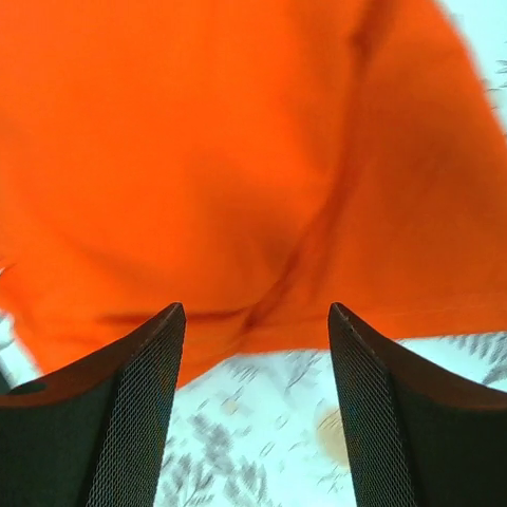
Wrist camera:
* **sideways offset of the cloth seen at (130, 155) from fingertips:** 6.9 cm to the left
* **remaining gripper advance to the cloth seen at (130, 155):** 10.5 cm
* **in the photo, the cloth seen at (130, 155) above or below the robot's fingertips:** above
